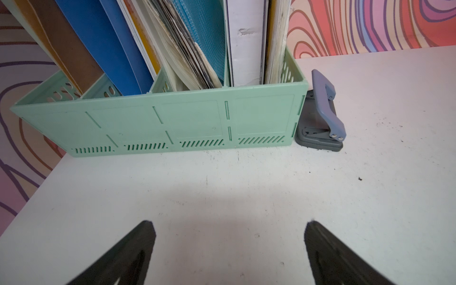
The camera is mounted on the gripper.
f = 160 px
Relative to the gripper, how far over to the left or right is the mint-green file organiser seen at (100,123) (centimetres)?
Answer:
left: 15
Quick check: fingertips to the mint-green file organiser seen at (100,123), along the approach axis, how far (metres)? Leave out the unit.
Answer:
0.12
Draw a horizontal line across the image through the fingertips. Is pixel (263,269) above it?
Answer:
no
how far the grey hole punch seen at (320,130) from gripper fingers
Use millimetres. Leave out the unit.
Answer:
181
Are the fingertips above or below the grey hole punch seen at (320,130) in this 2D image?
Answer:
below
